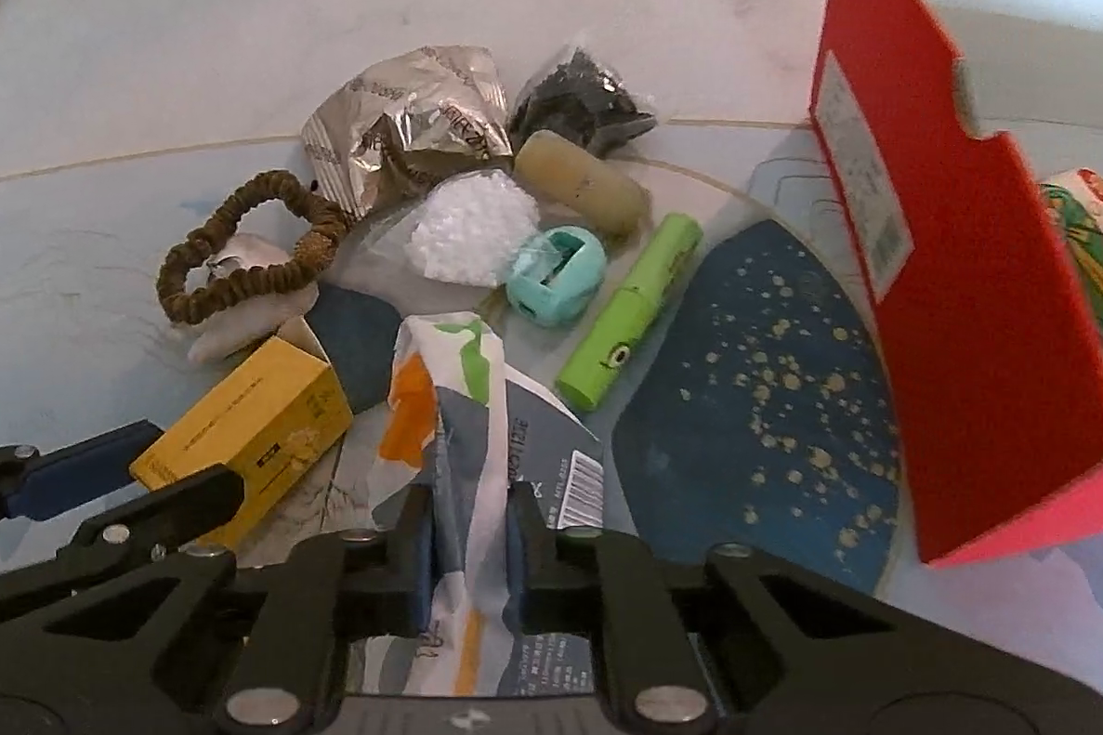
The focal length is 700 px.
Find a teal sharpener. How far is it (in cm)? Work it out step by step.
Position in the image: (555, 280)
Edges: (527, 317), (585, 231)
Span in the image = sqrt((585 - 527)^2 + (317 - 231)^2) = 104 px
True span ≈ 3.8 cm
Depth = focal length * true span / span in the image = 700 * 3.8 / 104 = 25.6 cm
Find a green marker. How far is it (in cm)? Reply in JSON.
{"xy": [626, 317], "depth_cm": 23.0}
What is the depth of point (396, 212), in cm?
27.4
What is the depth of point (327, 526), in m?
0.23
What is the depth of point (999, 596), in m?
0.17
